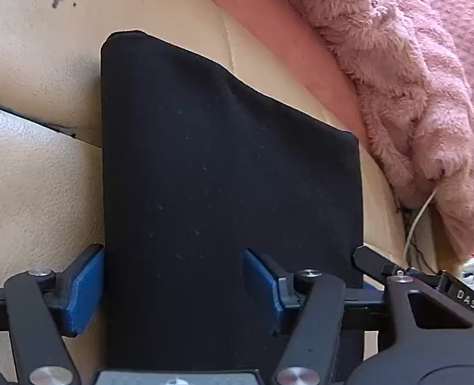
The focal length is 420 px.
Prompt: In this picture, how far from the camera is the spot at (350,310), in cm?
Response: 9.9 cm

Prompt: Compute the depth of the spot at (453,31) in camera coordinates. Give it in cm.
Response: 151.5 cm

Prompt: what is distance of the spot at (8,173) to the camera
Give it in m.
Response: 0.136 m

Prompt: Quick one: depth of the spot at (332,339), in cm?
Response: 7.7 cm

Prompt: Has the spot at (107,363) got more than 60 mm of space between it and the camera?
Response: Yes

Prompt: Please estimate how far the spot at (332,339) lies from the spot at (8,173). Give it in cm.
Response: 12.3 cm

